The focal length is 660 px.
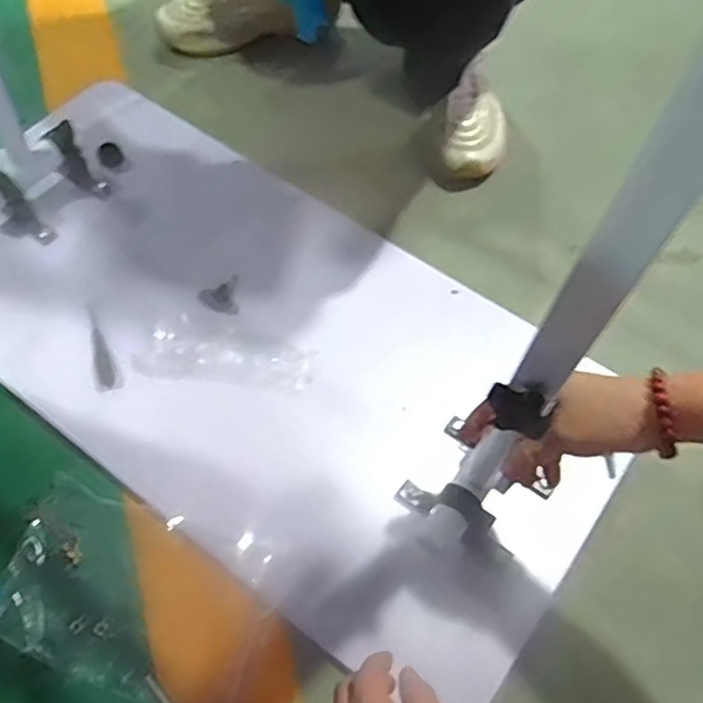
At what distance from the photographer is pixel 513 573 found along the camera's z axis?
22.35 inches

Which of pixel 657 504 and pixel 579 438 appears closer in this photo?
pixel 579 438

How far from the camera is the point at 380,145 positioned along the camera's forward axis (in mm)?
849

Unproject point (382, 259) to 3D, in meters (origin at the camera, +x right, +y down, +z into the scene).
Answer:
(0.032, -0.099, 0.728)

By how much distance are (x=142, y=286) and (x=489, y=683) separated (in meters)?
0.49

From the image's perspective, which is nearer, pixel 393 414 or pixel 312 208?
pixel 393 414

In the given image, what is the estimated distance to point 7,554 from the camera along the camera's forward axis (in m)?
0.54

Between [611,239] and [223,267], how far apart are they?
0.47m

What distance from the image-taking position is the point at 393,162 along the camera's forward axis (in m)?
0.84

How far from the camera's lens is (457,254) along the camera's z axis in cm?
76.8

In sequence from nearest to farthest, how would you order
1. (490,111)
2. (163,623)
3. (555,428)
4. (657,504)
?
(555,428) < (163,623) < (657,504) < (490,111)

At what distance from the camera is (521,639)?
54.2 centimetres

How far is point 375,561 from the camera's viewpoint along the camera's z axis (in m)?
0.56

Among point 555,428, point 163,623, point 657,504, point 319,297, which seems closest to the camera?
point 555,428

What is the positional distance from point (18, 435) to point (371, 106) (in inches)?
22.54

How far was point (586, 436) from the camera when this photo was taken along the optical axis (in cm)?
43.3

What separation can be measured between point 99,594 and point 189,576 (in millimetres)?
77

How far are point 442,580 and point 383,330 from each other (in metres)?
0.26

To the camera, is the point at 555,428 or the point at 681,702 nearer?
the point at 555,428

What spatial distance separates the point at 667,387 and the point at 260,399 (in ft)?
1.15

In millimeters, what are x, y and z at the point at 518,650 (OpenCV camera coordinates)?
(137, 248, 539)

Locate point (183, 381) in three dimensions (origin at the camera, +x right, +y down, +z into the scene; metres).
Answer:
(-0.164, 0.029, 0.628)

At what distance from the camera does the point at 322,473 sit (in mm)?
596
